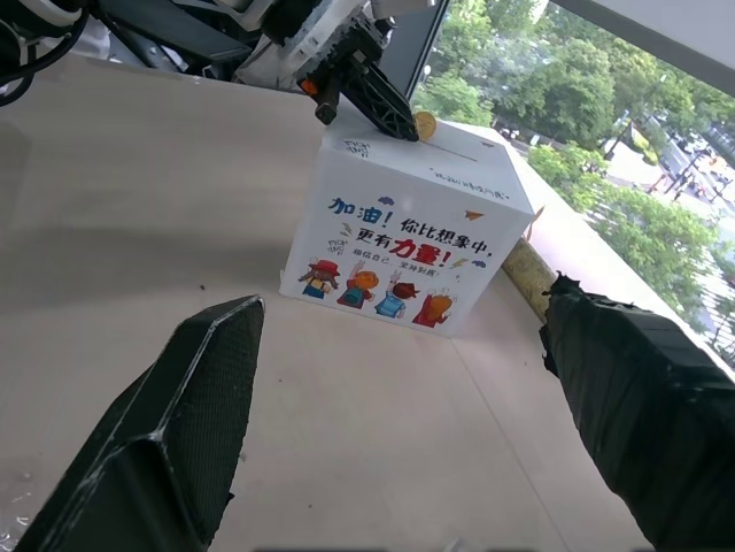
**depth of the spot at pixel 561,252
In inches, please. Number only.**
23.0

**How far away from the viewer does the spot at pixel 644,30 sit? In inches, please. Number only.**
26.1

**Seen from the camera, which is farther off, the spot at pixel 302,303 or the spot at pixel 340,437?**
spot at pixel 302,303

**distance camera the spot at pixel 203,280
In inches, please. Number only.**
14.9

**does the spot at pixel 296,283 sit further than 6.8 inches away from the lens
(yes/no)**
Yes

